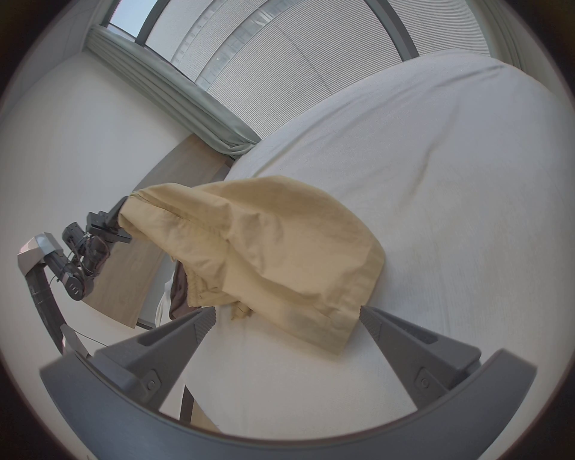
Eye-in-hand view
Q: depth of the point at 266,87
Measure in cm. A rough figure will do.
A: 89 cm
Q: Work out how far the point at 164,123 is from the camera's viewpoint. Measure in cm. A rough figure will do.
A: 92 cm
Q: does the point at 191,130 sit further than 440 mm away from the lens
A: yes
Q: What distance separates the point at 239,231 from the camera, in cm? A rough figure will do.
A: 19 cm
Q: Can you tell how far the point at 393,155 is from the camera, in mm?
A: 217 mm
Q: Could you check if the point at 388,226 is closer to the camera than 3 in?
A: no
